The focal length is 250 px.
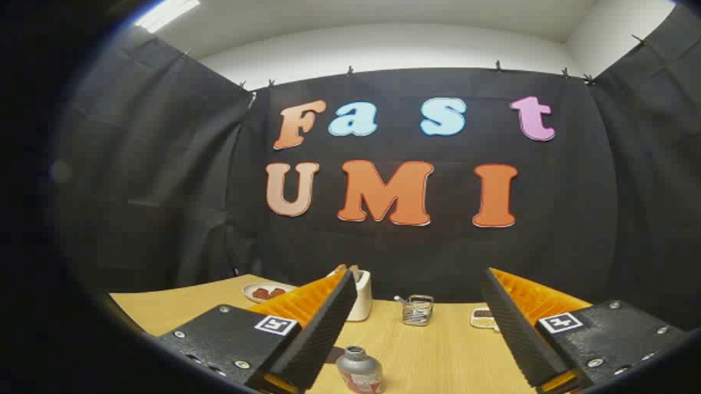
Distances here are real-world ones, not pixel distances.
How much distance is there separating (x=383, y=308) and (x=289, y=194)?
26.09 inches

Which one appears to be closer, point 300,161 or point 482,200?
point 482,200

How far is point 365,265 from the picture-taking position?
95.4 cm

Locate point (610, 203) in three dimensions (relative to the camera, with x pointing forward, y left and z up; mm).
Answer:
(606, -1017, -50)

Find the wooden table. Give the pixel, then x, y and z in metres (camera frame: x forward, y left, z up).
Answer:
(444,361), at (0.472, -0.197, -0.478)

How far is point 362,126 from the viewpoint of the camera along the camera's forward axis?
3.334ft

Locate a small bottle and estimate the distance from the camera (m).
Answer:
(360, 371), 0.339 m

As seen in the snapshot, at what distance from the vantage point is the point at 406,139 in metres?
0.94

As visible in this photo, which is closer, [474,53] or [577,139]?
[577,139]

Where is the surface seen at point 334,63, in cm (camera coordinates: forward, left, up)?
(144.4, 15.9, 98.5)

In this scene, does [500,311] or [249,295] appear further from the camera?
[249,295]

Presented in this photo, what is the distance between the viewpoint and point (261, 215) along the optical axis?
1.17 metres

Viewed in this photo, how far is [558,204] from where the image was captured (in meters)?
0.71

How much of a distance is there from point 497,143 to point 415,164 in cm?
33.7

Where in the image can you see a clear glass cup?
[417, 309]

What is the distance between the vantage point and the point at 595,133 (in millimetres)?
644

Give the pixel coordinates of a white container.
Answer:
(362, 294)

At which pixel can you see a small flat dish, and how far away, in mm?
(483, 318), 629 mm

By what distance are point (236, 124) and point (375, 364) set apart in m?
1.29

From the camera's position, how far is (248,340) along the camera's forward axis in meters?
0.07

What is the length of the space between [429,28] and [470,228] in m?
1.60

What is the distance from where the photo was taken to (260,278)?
1082 mm
